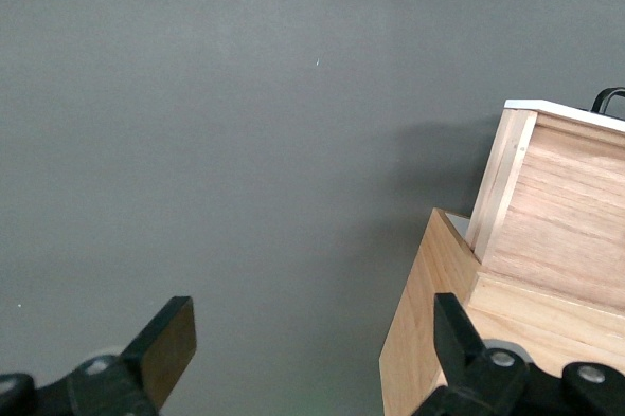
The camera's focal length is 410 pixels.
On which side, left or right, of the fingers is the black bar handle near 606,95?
Right!
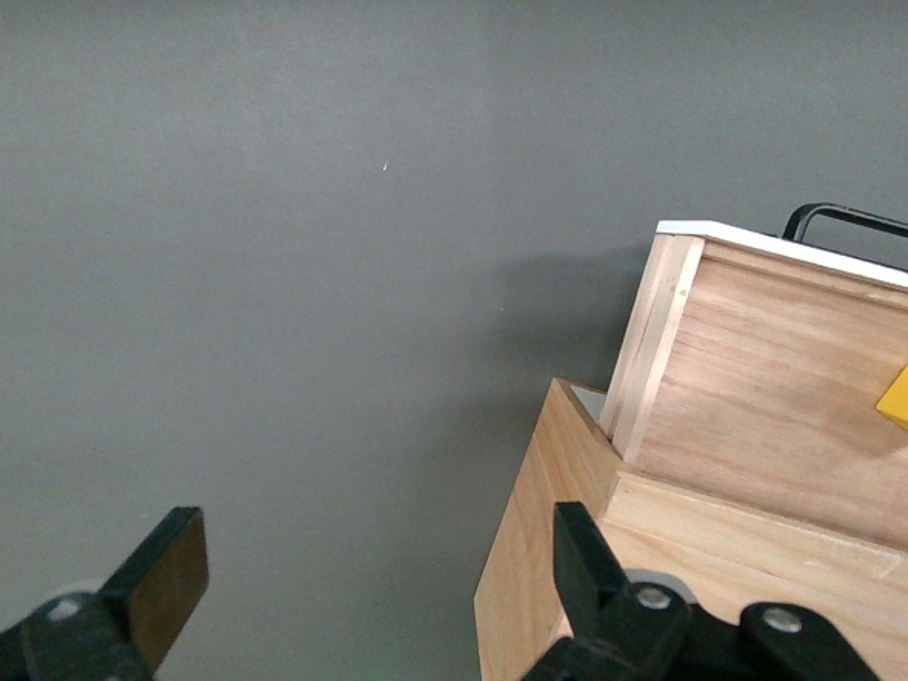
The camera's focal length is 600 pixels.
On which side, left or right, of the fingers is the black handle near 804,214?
Right!
